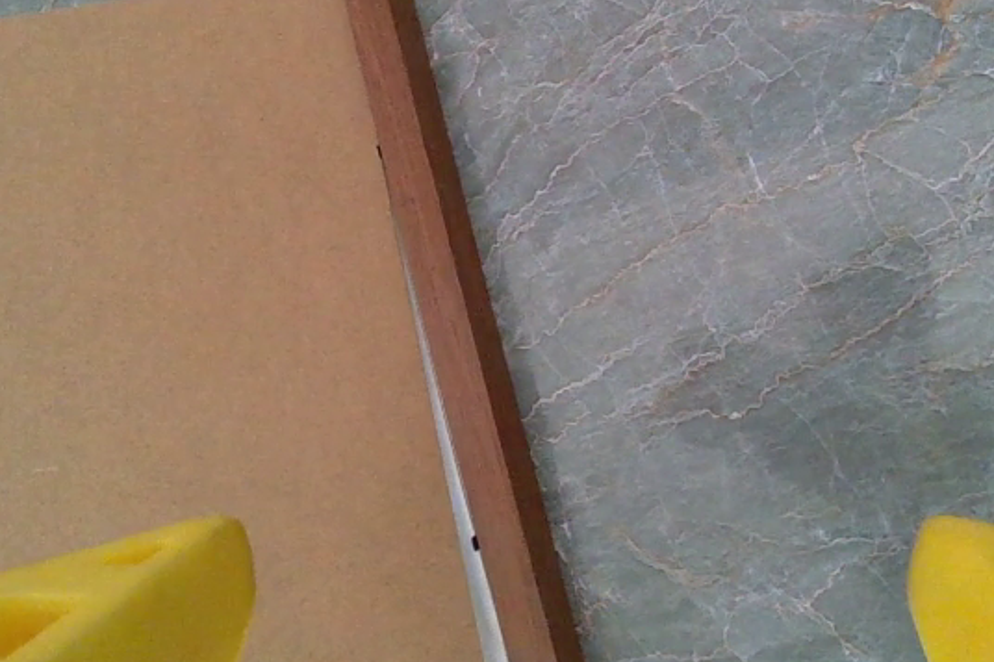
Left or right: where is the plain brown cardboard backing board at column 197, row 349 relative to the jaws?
left
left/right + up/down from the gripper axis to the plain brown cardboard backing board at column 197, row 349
4.4 inches to the left and 1.5 inches down
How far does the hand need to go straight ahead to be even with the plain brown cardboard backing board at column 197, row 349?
4.4 inches
